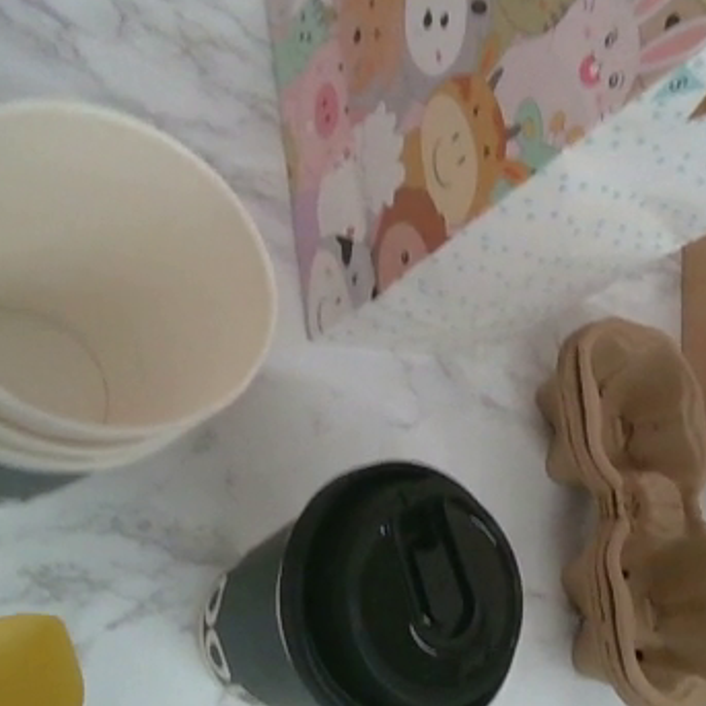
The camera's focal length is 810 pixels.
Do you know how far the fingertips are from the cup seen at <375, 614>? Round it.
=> 14 centimeters
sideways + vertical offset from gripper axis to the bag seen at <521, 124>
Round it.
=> right by 1 centimeter and up by 2 centimeters
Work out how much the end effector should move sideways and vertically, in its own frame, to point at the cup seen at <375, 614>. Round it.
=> left by 3 centimeters and down by 9 centimeters
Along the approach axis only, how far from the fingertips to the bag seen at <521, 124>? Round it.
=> 23 centimeters
